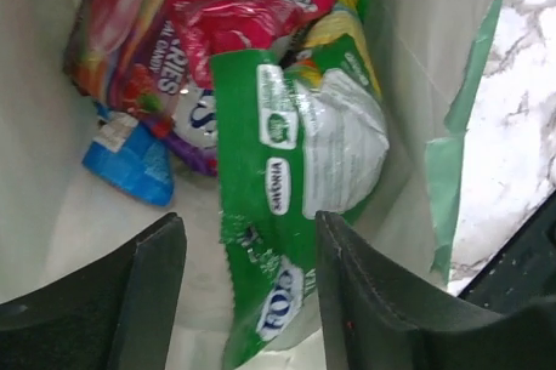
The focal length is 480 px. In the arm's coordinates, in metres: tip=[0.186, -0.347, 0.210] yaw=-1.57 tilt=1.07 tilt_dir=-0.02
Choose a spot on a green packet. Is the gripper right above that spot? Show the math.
Green packet: at (304, 143)
Spot straight below the gripper: (248, 229)
Error right in the picture ~ 0.021 m
Error up in the picture ~ 0.032 m
Picture right, in the arm's axes = (cos(yaw), sin(yaw)) = (cos(-1.57), sin(-1.57)) = (0.001, -1.000)
Picture up, in the arm's axes = (-sin(yaw), cos(yaw)) = (1.000, 0.001)
Move = error right * picture right + error up * picture up = 0.021 * (0.001, -1.000) + 0.032 * (1.000, 0.001) = (0.032, -0.021) m
New position = tip + move = (0.186, -0.347) + (0.032, -0.021) = (0.218, -0.368) m
Distance to move = sqrt(0.032**2 + (-0.021)**2) = 0.038 m
Lined up (within 0.02 m)? 0.038 >= 0.02, so no
